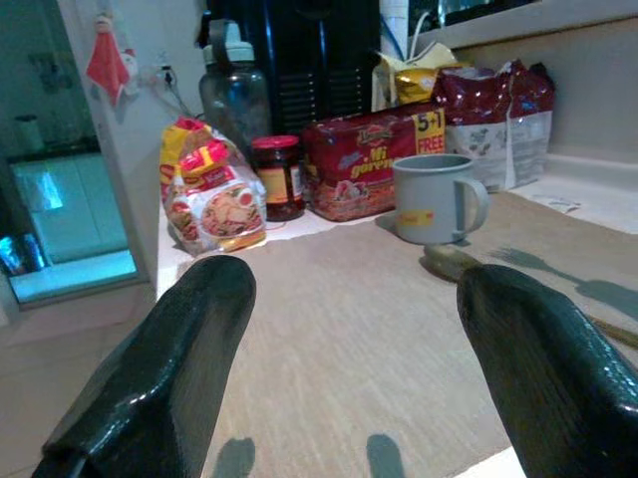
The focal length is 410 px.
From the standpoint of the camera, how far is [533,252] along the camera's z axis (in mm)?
372

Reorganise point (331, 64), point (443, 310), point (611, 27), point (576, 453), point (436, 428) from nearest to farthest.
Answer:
point (576, 453) → point (436, 428) → point (443, 310) → point (611, 27) → point (331, 64)

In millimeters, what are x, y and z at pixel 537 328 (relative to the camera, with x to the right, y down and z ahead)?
(37, 16, 70)

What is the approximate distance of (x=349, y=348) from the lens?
27.0cm

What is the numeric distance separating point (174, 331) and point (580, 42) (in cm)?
62.8

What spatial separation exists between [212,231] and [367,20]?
0.459 m

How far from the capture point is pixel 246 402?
0.231 m

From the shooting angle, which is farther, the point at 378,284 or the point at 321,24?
the point at 321,24

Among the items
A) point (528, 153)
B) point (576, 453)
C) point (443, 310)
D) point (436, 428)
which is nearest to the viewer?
point (576, 453)

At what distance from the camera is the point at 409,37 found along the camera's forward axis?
74.7 centimetres

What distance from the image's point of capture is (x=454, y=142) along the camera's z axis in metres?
0.537

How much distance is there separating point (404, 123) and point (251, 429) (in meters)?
0.403

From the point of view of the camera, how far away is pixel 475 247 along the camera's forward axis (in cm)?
39.4

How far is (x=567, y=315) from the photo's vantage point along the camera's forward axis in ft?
0.229

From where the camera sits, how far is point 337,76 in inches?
26.20

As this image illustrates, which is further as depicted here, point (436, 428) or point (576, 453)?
point (436, 428)

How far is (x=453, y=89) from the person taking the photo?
53.1cm

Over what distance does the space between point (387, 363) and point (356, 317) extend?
0.057 metres

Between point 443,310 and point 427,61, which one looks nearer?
point 443,310

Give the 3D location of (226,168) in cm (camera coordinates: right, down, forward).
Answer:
(-10.6, -7.7, 44.6)

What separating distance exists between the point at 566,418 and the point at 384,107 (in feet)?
2.138

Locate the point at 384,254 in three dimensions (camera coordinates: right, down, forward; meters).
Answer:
(0.061, 0.016, 0.404)
